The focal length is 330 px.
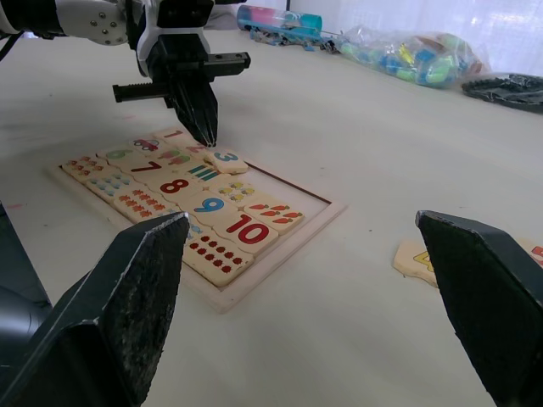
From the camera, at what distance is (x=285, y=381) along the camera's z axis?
0.139m

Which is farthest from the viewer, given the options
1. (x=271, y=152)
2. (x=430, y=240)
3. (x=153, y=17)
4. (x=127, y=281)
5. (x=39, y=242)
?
(x=271, y=152)

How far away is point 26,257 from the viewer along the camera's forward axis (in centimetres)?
18.9

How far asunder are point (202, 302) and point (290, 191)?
122 mm

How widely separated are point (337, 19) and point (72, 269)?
99.2 cm

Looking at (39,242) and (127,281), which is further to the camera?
(39,242)

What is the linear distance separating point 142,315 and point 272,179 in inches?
8.39

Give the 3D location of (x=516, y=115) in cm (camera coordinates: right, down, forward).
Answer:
(36.8, -13.2, 49.2)

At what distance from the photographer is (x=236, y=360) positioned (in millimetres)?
145

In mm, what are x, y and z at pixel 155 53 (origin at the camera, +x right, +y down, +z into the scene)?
(-99, -128, 282)

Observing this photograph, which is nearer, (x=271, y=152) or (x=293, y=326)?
(x=293, y=326)

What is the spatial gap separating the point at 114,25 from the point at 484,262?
38.3 centimetres

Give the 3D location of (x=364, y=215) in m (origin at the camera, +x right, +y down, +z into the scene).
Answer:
(0.068, 0.009, 0.244)

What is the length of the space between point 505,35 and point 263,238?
2.620 ft

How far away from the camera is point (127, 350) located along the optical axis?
0.204 feet

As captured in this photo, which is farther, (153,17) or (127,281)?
(153,17)

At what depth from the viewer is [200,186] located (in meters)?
0.251

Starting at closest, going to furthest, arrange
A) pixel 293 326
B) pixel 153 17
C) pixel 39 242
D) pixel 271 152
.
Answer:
pixel 293 326, pixel 39 242, pixel 153 17, pixel 271 152

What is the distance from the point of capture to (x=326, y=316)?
16.8 cm

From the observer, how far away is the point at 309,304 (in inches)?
6.84

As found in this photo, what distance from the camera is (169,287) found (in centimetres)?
8.5

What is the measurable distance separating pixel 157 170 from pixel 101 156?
0.185 feet

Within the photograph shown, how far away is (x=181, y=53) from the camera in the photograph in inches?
10.93
